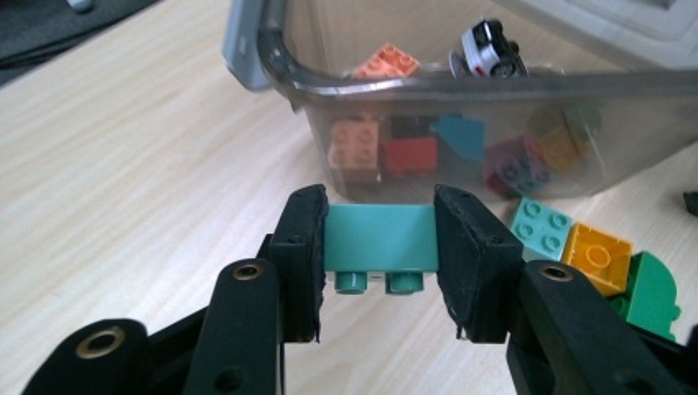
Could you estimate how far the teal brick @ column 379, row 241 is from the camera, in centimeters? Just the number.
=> 10.1
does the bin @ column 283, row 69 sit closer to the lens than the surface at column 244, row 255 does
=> Yes
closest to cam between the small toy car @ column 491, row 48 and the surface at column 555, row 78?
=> surface at column 555, row 78
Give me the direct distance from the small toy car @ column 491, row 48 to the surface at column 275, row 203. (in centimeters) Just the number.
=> 17.7
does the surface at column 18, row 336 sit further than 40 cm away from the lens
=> No
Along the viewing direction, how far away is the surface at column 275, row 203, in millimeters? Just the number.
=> 250
